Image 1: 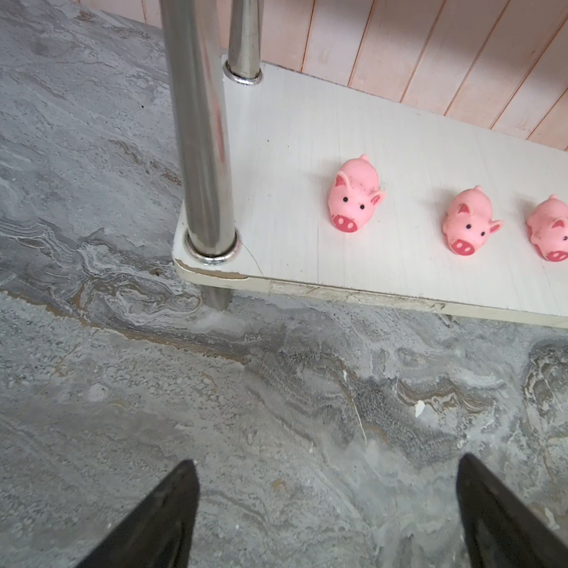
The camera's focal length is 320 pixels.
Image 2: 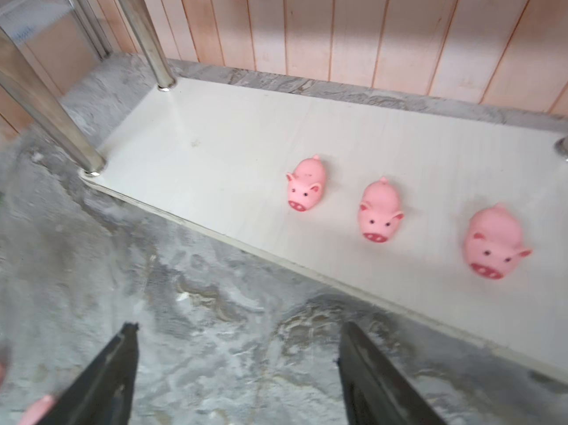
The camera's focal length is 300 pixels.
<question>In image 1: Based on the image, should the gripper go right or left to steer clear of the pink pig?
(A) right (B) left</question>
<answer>(B) left</answer>
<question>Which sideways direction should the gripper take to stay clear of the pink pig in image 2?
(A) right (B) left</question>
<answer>(B) left</answer>
